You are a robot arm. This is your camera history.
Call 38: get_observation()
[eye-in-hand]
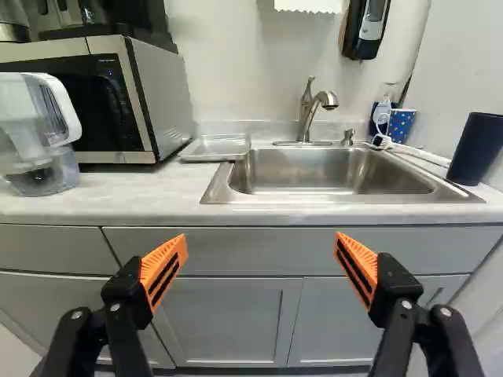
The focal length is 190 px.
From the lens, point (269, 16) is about 69.0 cm away.
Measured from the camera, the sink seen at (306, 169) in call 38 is 81.0 cm away.
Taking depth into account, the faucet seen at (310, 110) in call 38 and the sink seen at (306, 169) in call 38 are 23.3 cm apart.
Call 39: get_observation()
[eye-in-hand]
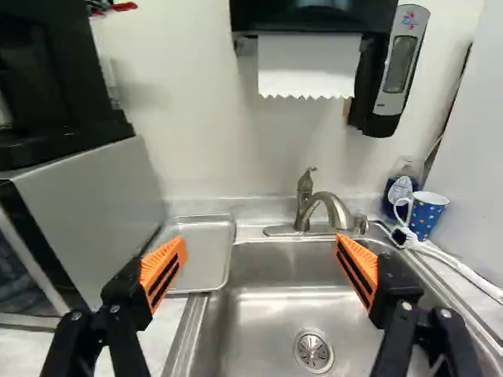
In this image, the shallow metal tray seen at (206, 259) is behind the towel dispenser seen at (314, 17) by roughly 23.4 cm.
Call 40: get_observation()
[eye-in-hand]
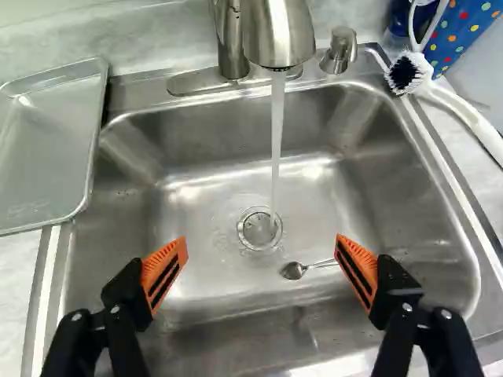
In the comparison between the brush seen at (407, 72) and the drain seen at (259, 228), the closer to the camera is the brush.
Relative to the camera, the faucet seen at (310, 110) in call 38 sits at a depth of 70.1 cm.
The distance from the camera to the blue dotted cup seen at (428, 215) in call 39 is 53.8 cm.
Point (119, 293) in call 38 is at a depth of 10.5 cm.
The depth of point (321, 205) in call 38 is 39.3 cm.
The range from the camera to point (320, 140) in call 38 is 88.5 cm.
